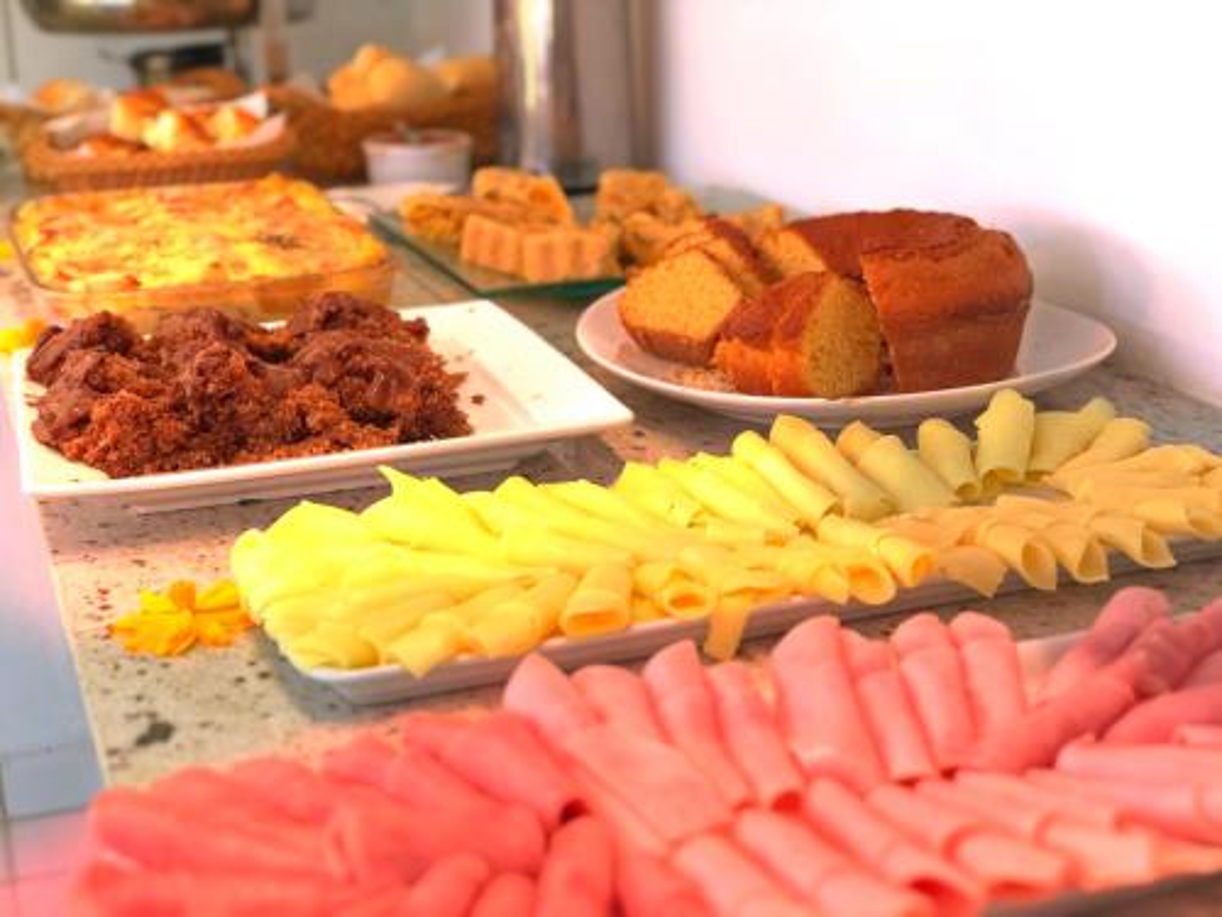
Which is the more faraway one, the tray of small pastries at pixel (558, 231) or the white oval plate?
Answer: The tray of small pastries
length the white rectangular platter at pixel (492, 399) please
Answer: 1.0 ft
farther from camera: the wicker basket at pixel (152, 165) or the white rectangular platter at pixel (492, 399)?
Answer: The wicker basket
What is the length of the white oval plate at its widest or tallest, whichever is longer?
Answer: 1.0 ft
